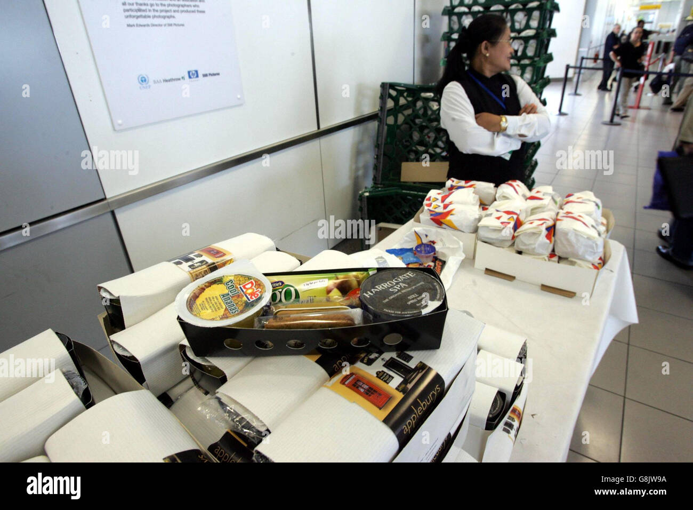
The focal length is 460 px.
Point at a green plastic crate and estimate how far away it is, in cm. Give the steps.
Location: (518, 42)
Endpoints: (441, 39), (549, 42)
Apparent size = sqrt((549 - 441)**2 + (42 - 39)**2) = 108 px
True size ~ 57.0 cm
Distance from the camera = focal length * true size / apparent size = 460 * 57.0 / 108 = 242.8 cm
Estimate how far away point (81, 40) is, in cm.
132.1
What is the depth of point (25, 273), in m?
1.36
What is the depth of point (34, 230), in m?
1.35
